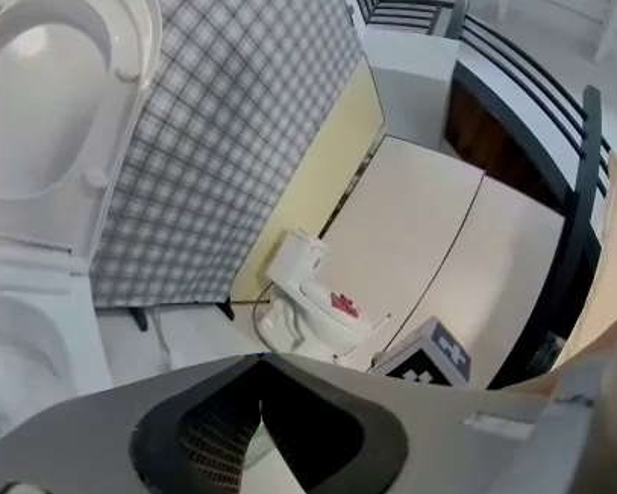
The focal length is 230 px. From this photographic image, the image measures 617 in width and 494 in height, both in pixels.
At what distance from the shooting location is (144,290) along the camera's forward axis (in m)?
0.743

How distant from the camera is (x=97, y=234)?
28.2cm

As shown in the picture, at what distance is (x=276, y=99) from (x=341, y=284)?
127.7 centimetres

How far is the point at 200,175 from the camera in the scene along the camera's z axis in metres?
0.698

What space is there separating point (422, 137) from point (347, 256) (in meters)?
1.870

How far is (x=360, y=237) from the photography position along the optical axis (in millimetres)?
1711

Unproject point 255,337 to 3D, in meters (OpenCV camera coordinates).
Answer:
(-0.284, 0.518, 1.237)

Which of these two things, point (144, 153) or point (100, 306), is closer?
point (144, 153)

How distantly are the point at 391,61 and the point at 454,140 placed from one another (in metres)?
1.329

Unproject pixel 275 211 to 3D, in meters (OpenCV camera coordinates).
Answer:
(-0.167, -0.183, 1.155)

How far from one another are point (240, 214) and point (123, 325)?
0.676 metres

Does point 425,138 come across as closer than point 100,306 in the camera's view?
No

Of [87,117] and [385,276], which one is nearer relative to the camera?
[87,117]

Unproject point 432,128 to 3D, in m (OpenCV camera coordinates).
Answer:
(1.400, -1.239, 2.268)

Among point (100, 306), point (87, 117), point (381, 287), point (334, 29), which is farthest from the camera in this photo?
point (381, 287)

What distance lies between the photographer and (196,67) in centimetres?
48.3

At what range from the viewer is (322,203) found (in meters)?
1.501

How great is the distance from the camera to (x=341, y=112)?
118.3cm

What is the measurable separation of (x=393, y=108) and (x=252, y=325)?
2.519 meters

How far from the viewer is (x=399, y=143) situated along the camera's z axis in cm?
175.3

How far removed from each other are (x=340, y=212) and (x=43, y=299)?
5.756ft

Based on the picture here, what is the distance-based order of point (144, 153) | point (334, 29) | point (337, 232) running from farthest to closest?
point (337, 232)
point (334, 29)
point (144, 153)

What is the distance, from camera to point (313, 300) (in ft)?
3.783
